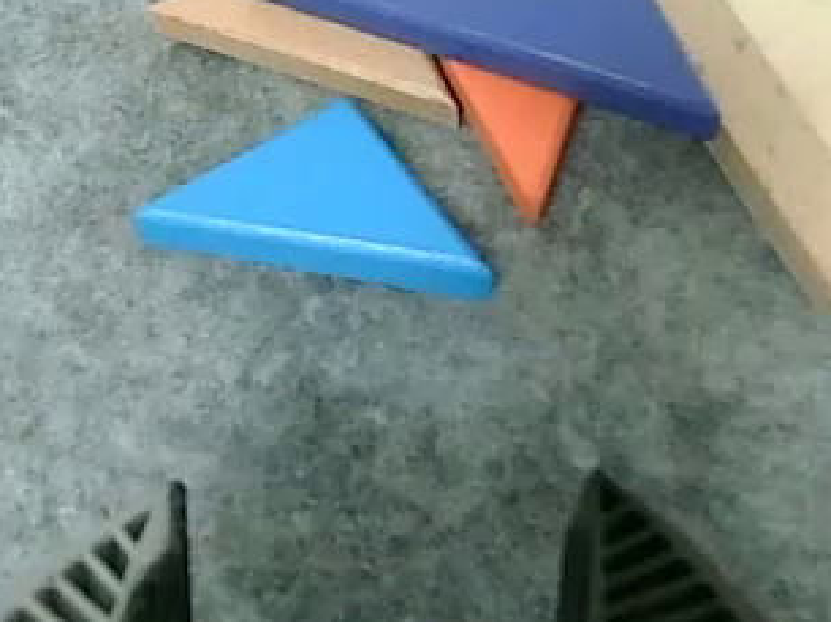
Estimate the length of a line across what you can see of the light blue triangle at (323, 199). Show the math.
Physical span ≈ 2.2 cm
Opposite edges: (311, 269), (340, 103)
Apparent span = sqrt((340 - 311)^2 + (269 - 103)^2) = 169 px
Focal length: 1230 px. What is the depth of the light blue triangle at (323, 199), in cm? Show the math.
Depth = focal length * physical span / apparent span = 1230 * 2.2 / 169 = 16.0 cm
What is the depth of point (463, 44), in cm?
14.4
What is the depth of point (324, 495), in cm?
14.6
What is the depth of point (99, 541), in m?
0.12
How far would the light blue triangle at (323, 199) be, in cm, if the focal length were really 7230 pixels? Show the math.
Depth = focal length * physical span / apparent span = 7230 * 2.2 / 169 = 94.1 cm
